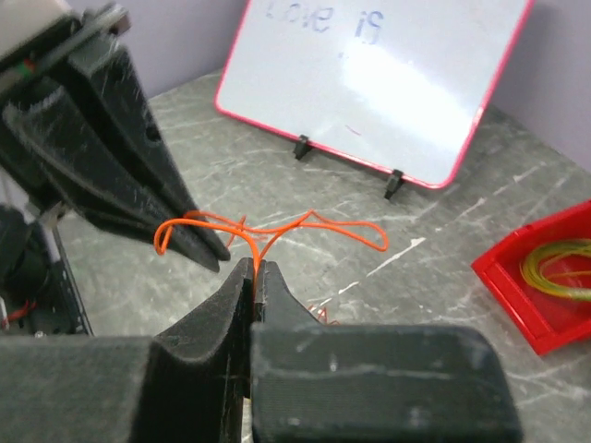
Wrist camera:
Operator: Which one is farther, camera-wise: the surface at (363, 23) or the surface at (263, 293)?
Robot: the surface at (363, 23)
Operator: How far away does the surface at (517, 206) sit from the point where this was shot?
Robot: approx. 0.57 m
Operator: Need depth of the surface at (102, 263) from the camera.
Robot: approx. 0.54 m
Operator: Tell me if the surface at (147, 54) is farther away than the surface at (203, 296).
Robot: yes
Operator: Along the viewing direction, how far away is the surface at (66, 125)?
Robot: approx. 0.15 m
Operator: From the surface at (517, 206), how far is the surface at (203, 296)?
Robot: approx. 0.45 m
